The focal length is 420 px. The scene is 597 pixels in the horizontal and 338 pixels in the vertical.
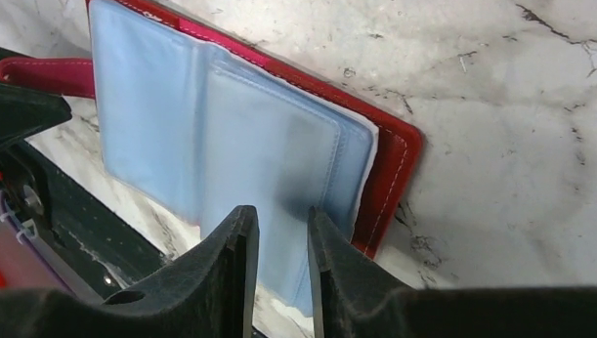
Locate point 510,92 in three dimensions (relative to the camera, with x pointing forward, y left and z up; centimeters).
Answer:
(10.3, -5.2, 1.9)

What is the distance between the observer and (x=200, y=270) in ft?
0.288

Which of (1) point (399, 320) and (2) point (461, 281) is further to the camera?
(2) point (461, 281)

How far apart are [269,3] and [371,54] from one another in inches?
1.55

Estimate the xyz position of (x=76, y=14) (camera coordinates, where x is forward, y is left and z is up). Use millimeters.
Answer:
(210, 112, 78)

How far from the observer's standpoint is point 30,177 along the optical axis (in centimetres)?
34.7

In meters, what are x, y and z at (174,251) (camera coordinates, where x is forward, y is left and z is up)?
(0.257, 0.075, -0.050)

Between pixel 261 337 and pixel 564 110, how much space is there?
0.195m

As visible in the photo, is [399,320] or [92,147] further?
[92,147]

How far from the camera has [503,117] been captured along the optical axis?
10.7cm

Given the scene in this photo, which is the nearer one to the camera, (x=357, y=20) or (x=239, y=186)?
(x=357, y=20)

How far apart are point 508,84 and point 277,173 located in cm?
8.1

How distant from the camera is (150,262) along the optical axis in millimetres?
287

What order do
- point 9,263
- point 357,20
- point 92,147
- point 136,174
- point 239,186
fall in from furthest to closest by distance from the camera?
point 9,263 → point 92,147 → point 136,174 → point 239,186 → point 357,20

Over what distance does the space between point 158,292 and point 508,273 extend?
0.100 m

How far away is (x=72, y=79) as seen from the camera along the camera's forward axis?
200 mm

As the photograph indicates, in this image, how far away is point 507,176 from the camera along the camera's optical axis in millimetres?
113

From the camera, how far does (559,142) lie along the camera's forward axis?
0.332ft

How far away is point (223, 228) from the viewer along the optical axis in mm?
118

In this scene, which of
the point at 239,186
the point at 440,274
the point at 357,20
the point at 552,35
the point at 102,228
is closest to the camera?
the point at 552,35

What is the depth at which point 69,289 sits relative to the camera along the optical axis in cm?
43.5

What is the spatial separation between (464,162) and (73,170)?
0.276 metres

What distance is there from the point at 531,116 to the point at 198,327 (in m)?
0.089
